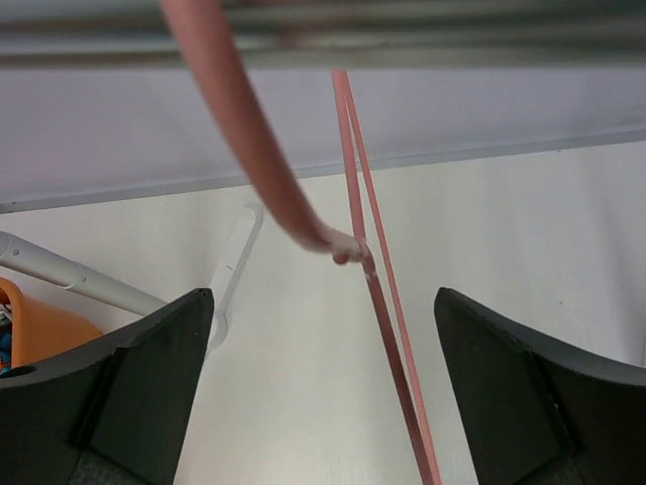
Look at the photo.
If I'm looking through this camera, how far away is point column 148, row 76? About 45.7 centimeters from the camera.
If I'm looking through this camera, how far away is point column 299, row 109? About 51.0 centimeters from the camera.
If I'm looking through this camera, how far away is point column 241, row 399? About 50.0 centimeters from the camera.
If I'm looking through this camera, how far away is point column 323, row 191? About 59.5 centimeters from the camera.
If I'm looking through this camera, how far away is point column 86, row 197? About 69.9 centimeters from the camera.
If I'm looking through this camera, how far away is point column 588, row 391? About 6.4 centimeters from the camera.
